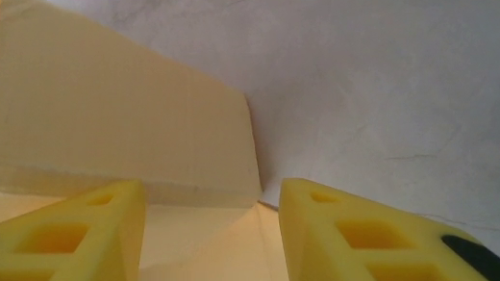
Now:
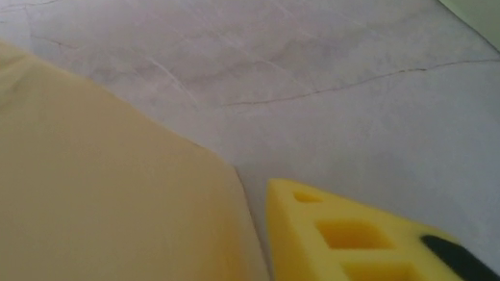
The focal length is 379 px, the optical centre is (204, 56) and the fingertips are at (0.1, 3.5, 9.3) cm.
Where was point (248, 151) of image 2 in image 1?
[247, 36]
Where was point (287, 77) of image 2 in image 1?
out of view
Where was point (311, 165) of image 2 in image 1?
[289, 36]
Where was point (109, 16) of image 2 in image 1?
out of view
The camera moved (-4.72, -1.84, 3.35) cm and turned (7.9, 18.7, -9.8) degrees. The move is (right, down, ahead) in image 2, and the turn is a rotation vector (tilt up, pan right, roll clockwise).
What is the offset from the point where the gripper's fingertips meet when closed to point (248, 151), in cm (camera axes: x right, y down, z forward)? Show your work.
Match in image 1: (247, 36)
Lens distortion: small
With the camera's turn undone = (247, 36) rotated by (-7.9, -18.7, 9.8) degrees = (121, 86)
Parallax in x = 121 - 248 = -127 px
Pixels from centre = 121 - 204 = -83 px
Depth = (focal length × move right - pixels from centre × move ahead) / parallax = (379 × (-4.72) - (-83) × 3.35) / (-127) = (-1788.88 - (-278.05)) / (-127) = -1510.83 / (-127) = 11.9 cm
Right of the camera = (x - centre x) × depth / focal length = (248 - 204) × 11.9 / 379 = 1.4 cm
Down from the camera = (y - centre y) × depth / focal length = (151 - 56) × 11.9 / 379 = 3.0 cm
From the fingertips = (right, down, depth) - fingertips = (1.4, 3.0, 11.9) - (0.1, 3.5, 9.3) = (1.3, -0.5, 2.6) cm
Would the fingertips close on that exact spot? no
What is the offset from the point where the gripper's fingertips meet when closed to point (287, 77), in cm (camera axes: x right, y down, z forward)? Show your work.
Match in image 1: out of view, so can't triangulate
Estimated depth ≈ 12.3 cm
Right of the camera = (x - centre x) × depth / focal length = (287 - 204) × 12.3 / 379 = 2.7 cm
Down from the camera = (y - centre y) × depth / focal length = (77 - 56) × 12.3 / 379 = 0.7 cm
From the fingertips = (right, down, depth) - fingertips = (2.7, 0.7, 12.3) - (0.1, 3.5, 9.3) = (2.6, -2.8, 3.0) cm
Would the fingertips close on that exact spot? no
